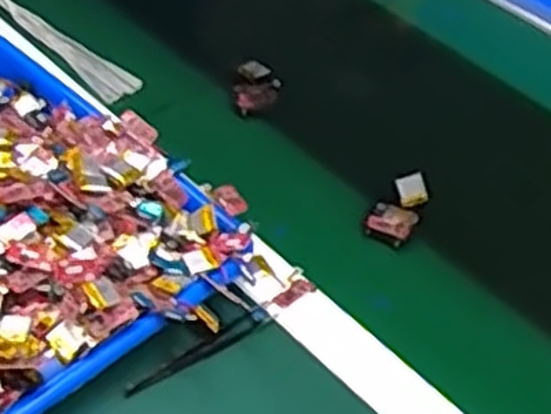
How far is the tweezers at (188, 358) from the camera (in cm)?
59.3
